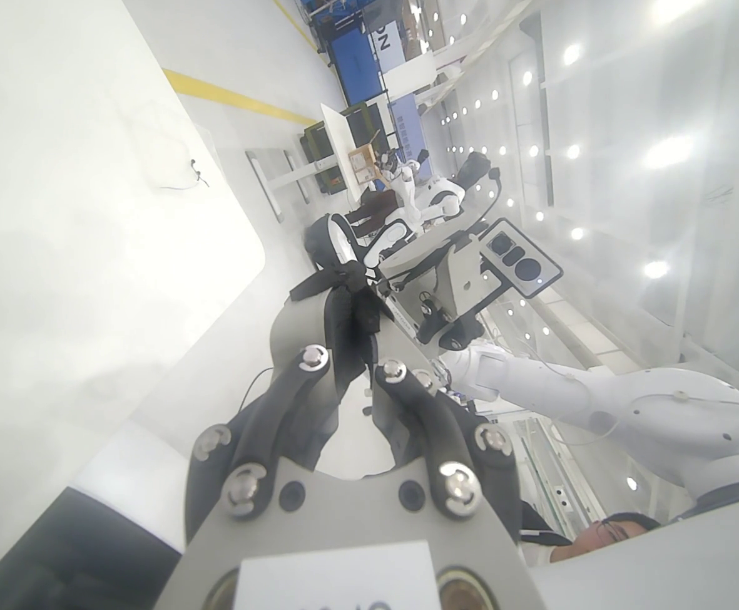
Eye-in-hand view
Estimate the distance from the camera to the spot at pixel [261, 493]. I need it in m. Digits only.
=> 0.06
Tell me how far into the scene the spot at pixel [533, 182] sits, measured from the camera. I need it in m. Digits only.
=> 5.57
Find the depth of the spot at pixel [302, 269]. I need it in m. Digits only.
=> 2.12
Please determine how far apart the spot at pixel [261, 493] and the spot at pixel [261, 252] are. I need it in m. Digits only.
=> 0.51
